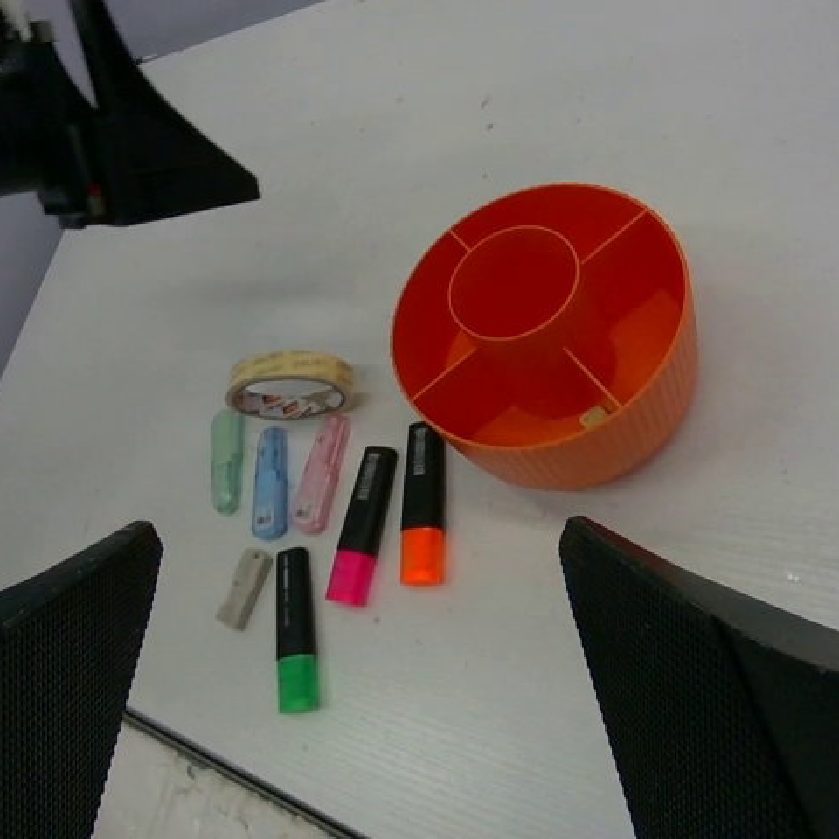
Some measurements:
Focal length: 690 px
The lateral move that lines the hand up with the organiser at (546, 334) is 81mm right.
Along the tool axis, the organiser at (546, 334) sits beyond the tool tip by 147mm.
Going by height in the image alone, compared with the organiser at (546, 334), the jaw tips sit lower.
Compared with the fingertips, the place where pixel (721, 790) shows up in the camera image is lower.
